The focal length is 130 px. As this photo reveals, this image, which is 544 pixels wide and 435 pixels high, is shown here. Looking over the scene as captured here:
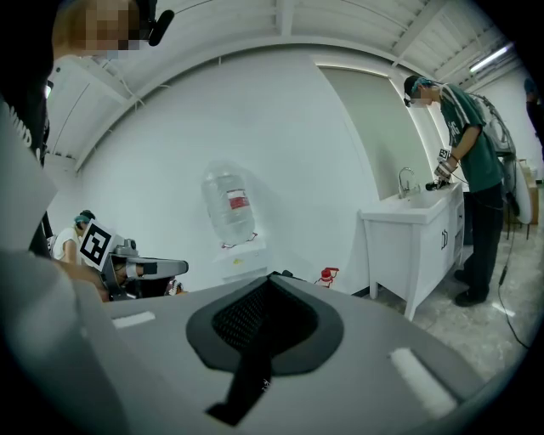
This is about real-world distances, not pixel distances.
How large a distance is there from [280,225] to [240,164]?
21.35 inches

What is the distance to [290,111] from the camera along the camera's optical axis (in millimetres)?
902

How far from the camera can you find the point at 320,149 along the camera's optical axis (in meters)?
0.92

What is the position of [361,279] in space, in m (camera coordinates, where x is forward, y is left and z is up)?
(0.976, -0.844, -0.599)

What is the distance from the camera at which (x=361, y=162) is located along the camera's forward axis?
934 millimetres

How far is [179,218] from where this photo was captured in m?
0.90

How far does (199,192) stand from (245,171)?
0.39m

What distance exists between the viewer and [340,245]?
0.96 meters

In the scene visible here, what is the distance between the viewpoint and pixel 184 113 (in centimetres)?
88.0

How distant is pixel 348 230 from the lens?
0.95 m

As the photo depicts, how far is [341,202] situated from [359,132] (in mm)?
851

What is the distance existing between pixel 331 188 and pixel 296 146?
42.2cm

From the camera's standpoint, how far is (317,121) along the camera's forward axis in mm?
912

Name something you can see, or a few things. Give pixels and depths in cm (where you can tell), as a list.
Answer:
- white sink cabinet (412, 247)
- big bottle (230, 205): 70.4 cm

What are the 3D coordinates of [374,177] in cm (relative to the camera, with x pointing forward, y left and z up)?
(99.6, -97.8, 36.1)
